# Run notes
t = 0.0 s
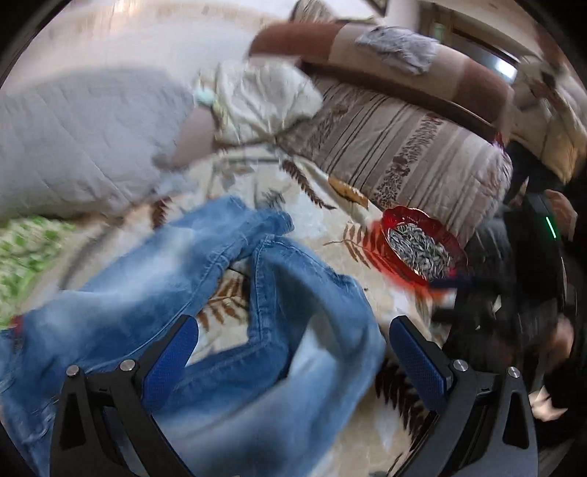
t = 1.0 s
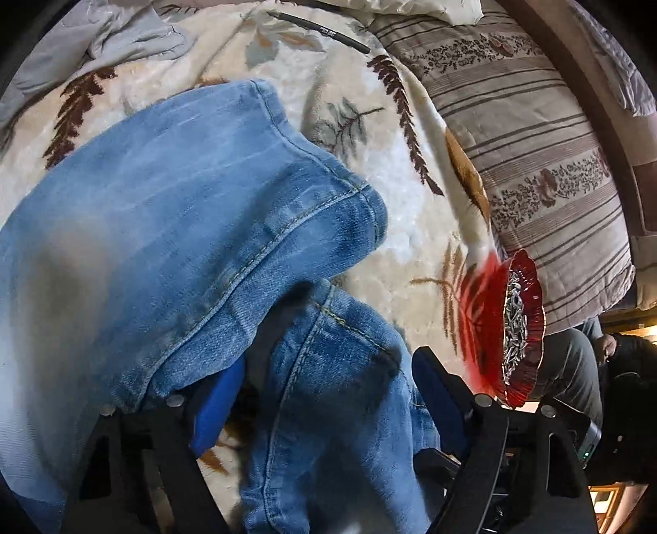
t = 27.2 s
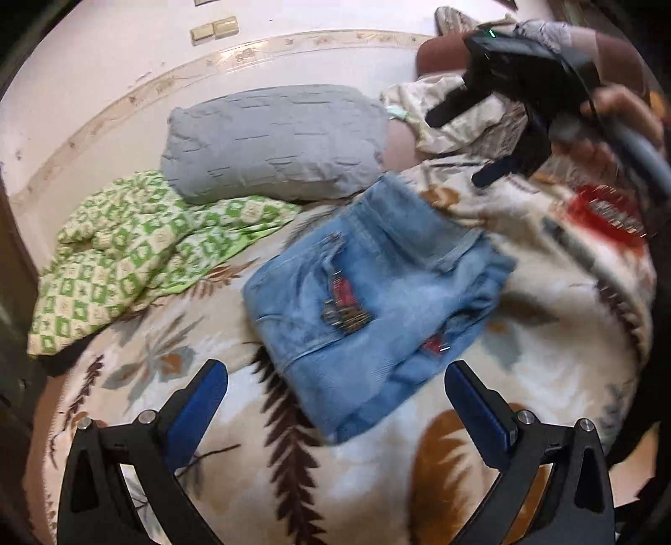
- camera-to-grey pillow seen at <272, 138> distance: 485 mm
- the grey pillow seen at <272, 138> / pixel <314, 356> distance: 502 mm
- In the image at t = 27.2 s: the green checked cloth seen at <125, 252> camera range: 368 mm
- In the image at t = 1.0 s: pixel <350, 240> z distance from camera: 119 mm
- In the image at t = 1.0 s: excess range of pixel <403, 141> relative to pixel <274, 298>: 118 mm
